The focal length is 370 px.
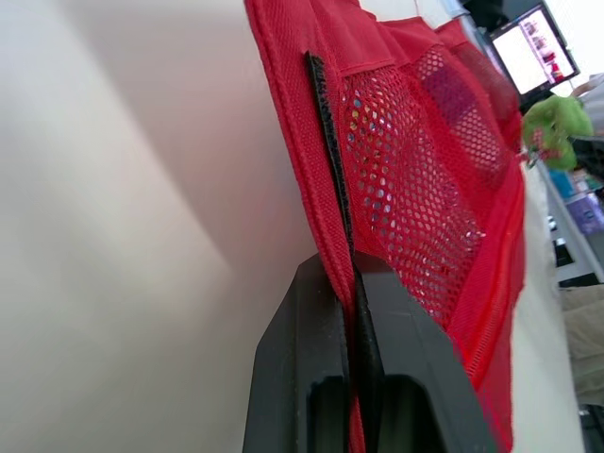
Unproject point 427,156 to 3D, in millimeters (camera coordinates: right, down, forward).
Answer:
(53, -30, 158)

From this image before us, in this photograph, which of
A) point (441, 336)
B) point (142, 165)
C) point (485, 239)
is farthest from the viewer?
point (485, 239)

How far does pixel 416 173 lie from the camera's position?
0.144 meters

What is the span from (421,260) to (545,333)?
0.666ft

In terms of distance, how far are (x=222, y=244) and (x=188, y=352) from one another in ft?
0.085

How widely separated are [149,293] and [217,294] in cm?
1.5

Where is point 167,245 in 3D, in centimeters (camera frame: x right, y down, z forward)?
(-3.0, 0.4, 8.1)

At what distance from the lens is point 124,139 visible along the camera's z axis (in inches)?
3.29

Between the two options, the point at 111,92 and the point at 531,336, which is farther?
the point at 531,336

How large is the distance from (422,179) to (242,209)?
82mm

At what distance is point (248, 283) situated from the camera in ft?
0.289

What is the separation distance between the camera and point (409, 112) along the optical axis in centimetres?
15.1

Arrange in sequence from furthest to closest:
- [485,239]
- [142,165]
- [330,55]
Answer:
[485,239]
[330,55]
[142,165]

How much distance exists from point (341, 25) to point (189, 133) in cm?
7.7

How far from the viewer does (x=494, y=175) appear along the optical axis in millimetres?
227

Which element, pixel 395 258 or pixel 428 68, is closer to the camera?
pixel 395 258

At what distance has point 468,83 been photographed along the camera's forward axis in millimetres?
227

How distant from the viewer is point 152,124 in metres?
0.090

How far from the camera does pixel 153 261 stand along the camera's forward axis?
0.256ft

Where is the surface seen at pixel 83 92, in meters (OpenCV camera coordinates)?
(-0.049, -0.030, 0.081)

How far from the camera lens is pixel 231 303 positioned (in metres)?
0.084

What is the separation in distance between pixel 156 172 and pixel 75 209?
20 millimetres

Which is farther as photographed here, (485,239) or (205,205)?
(485,239)
